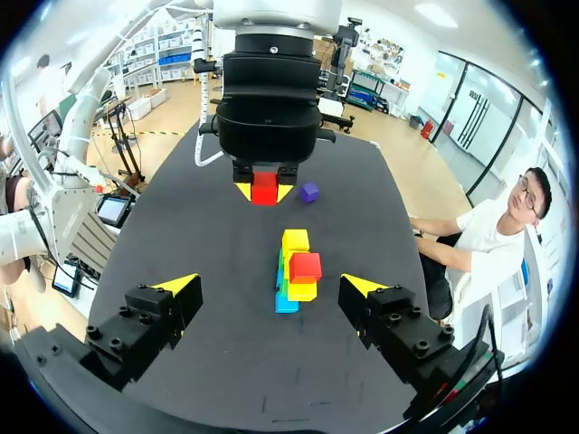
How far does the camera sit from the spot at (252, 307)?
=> 0.269 m or so.
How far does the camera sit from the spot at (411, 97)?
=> 2.998 m or so.
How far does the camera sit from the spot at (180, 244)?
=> 0.316 m or so.
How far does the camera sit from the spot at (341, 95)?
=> 2.781 m or so.
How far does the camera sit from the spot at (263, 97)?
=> 0.113 m or so.
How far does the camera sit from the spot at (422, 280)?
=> 0.316 m or so.
